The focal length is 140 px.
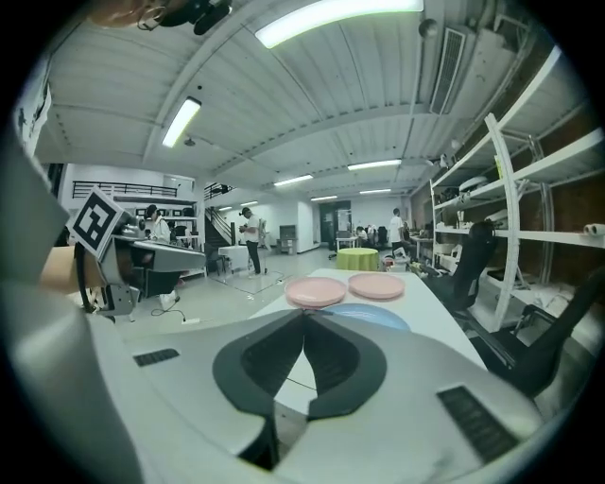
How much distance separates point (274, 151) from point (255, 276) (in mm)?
2987

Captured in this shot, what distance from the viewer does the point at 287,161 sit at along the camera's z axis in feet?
11.520

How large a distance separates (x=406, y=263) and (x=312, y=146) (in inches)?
119.16

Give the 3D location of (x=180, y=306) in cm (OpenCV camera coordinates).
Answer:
(-186.1, 104.6, 161.8)

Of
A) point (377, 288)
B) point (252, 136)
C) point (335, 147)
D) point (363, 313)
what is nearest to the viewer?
point (363, 313)

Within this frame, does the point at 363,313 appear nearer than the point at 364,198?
Yes

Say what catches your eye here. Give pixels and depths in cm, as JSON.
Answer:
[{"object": "blue plate", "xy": [373, 315], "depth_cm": 35.6}, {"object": "pink plates", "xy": [317, 291], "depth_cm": 57.1}]

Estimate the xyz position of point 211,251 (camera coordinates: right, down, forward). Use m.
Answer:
(-2.486, 0.388, 3.439)

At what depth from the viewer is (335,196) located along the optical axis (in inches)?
212.47

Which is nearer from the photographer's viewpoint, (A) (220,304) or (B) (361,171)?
(A) (220,304)

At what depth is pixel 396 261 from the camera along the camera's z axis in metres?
2.216

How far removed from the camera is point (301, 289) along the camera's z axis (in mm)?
592

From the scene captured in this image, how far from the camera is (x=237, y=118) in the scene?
180.4 cm

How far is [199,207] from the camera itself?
3206 millimetres

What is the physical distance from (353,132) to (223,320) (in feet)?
12.217

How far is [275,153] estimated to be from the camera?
307.2 centimetres

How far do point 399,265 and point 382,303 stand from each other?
2.157 meters

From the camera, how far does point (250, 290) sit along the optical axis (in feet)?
7.962
